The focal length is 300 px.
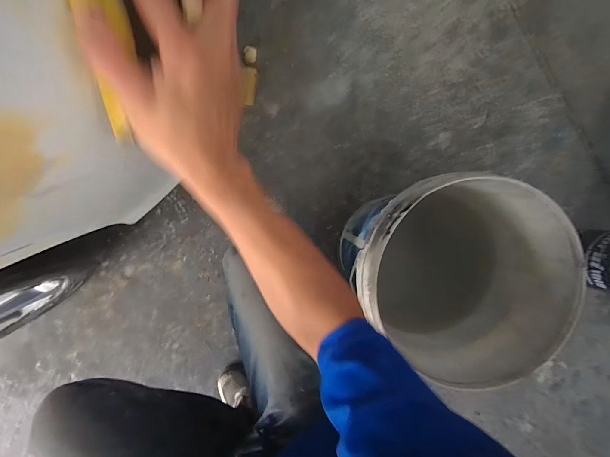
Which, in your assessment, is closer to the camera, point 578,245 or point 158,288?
point 578,245

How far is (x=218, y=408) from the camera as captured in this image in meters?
0.62

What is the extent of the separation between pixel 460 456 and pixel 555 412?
2.813 feet

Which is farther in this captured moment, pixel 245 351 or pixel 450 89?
pixel 450 89

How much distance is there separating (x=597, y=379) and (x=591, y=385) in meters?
0.02

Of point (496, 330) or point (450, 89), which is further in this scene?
point (450, 89)

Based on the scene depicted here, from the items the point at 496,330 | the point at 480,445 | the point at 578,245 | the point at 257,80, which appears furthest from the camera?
the point at 257,80

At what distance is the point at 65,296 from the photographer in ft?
2.23

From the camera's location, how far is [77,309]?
0.73 metres

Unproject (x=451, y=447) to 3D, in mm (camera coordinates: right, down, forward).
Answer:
(125, 188, 260)

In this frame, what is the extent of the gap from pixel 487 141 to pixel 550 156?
0.497 feet

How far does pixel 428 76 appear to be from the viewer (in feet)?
2.44

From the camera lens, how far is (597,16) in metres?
0.74

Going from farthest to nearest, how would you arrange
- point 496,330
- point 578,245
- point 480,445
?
point 496,330
point 578,245
point 480,445

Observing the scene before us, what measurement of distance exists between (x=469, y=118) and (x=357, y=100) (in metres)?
0.29

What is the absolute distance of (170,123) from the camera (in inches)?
8.09

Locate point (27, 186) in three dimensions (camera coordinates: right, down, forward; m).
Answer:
(-0.208, -0.032, 0.228)

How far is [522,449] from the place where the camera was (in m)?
0.82

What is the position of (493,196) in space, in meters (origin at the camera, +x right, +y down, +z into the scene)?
(0.309, -0.052, 0.498)

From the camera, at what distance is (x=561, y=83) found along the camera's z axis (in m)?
0.79

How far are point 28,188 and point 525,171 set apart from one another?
898 mm

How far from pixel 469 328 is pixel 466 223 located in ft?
0.71

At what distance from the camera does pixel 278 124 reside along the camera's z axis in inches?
29.16
